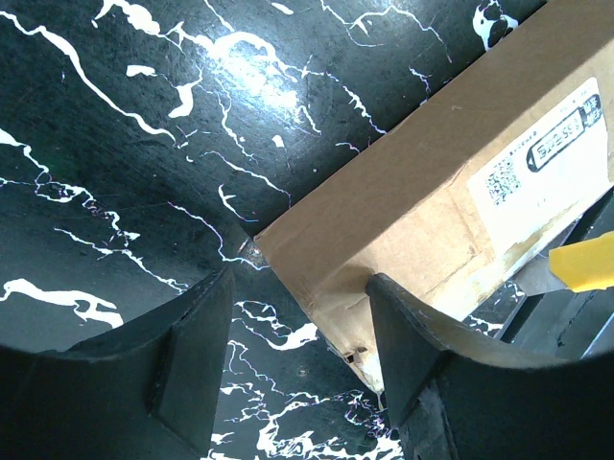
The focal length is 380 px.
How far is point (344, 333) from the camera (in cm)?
15.4
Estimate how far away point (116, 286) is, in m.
0.182
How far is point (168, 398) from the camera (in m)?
0.078
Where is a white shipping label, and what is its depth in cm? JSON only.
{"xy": [553, 167], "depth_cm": 16.5}
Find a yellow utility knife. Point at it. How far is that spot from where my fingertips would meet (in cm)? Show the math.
Where the fingertips would meet: at (303, 282), depth ≈ 14.9 cm
Yellow utility knife: at (580, 267), depth ≈ 16.5 cm
Ahead = object depth − fingertip depth = 16.5 − 14.9 = 1.6 cm
Right of the fingertips ≈ 12.4 cm
Down from the fingertips ≈ -0.4 cm
Straight-line distance = √(ahead² + right² + down²) = √(1.6² + 12.4² + (-0.4)²) = 12.5 cm
